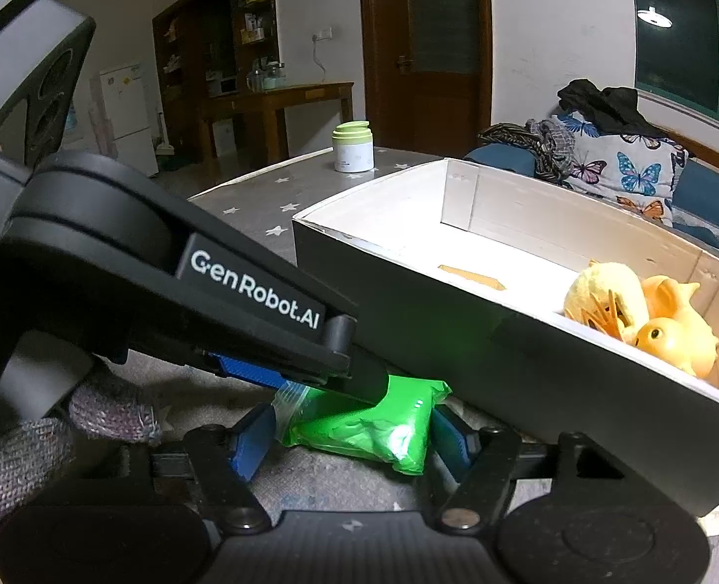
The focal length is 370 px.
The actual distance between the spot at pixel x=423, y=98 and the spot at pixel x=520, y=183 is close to 222.7cm.
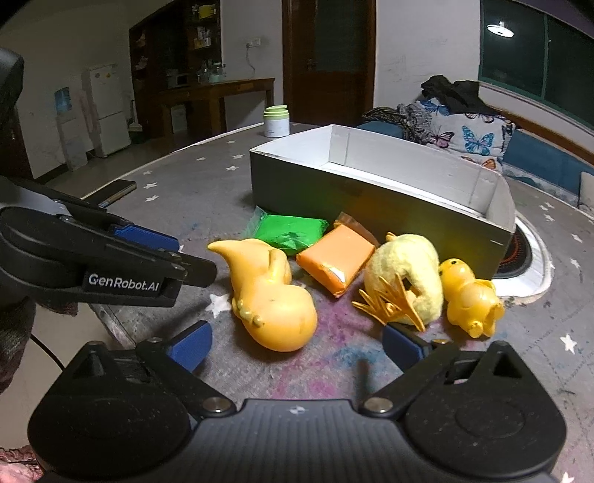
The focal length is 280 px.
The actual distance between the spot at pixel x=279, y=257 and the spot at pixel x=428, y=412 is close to 14.4cm.
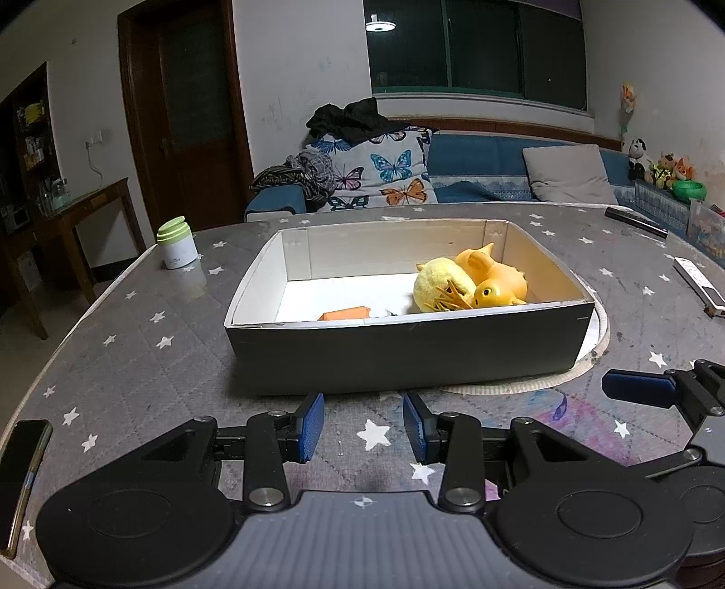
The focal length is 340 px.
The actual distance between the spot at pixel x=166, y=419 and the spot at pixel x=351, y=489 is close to 17.1cm.
